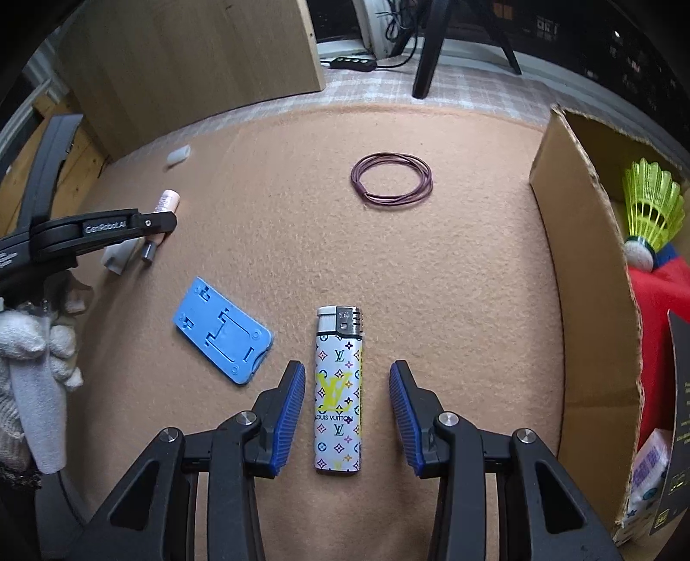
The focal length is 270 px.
[request] Compare the depth of the lighter at (339,389) and the point at (274,241). Which is farther?
[reply] point at (274,241)
[request] Check: the point at (371,135) nearer than 14 cm to camera?
[reply] Nope
[request] Figure out the depth difference between the point at (464,201) and the closer point at (233,446)
Answer in centimeters. Just the number.
[reply] 8.6
[request] Which has the larger distance to the camera, the point at (468,132) or the point at (211,387)?
[reply] point at (468,132)
[request] What is the distance between the camera and the point at (171,389), in centimeters? Just the number.
[reply] 15.0
[request] Judging from the image, how far is the lighter at (339,389) from the point at (233,446), in centimeters? Just the number.
[reply] 6.3
